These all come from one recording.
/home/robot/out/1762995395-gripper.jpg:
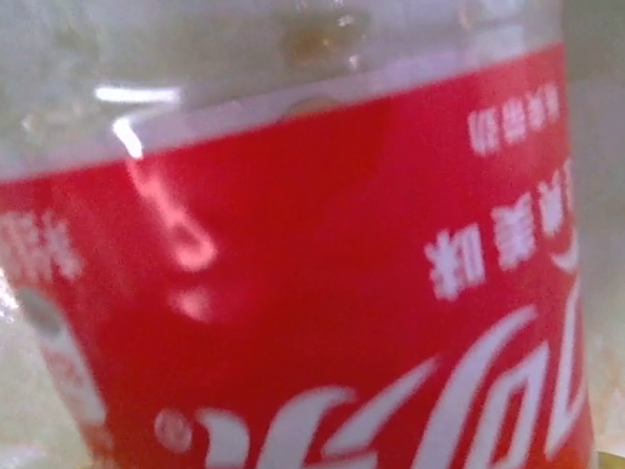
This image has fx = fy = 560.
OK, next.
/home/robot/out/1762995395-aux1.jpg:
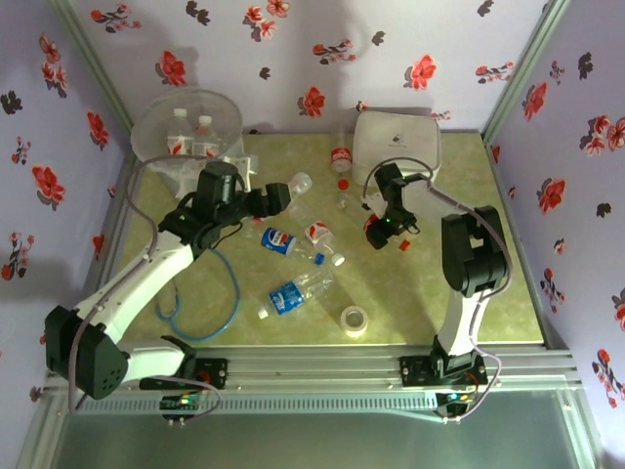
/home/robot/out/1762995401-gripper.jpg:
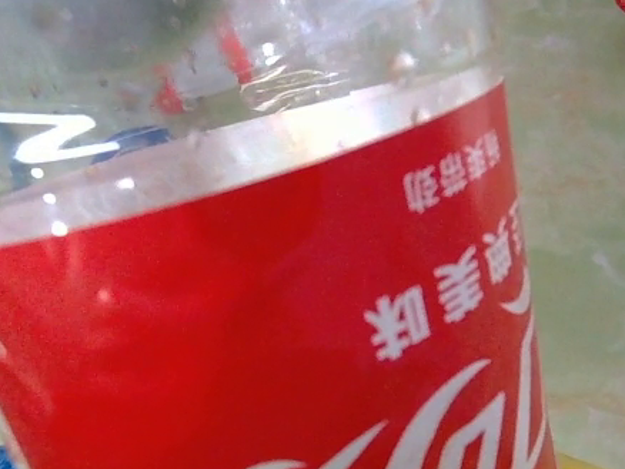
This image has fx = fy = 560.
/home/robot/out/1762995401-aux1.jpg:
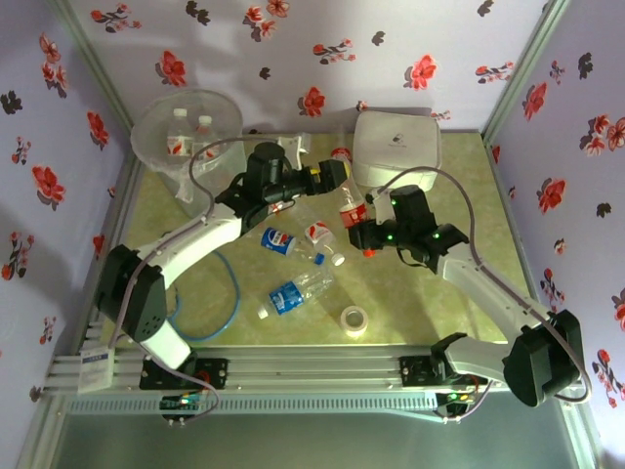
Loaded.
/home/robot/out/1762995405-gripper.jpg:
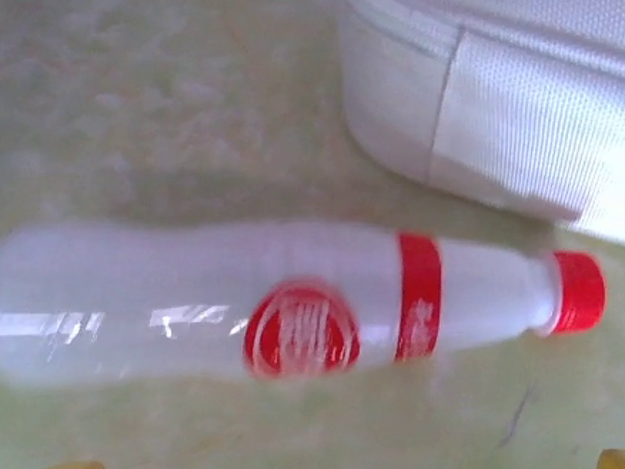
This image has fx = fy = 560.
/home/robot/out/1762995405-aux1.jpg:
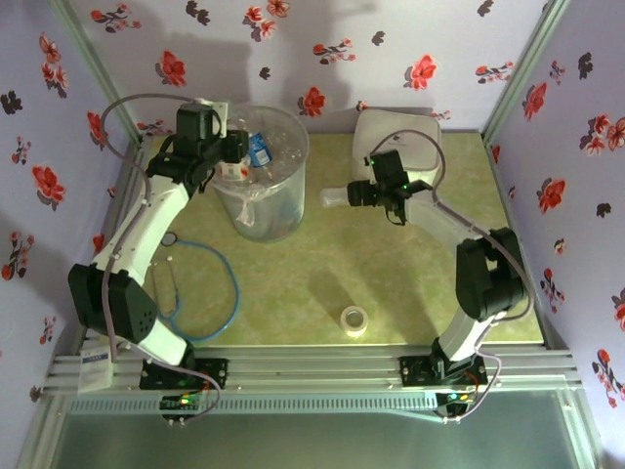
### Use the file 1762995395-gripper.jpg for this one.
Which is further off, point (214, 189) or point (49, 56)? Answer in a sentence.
Point (49, 56) is further.

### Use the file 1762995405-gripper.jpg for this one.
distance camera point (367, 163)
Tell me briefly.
24.3 centimeters or so.

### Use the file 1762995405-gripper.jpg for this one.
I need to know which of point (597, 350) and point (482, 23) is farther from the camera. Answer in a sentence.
Point (597, 350) is further away.

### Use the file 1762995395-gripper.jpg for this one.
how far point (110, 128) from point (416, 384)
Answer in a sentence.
The distance is about 6.5 centimeters.

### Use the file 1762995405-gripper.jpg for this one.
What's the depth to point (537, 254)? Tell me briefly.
Maybe 22.1 centimeters.

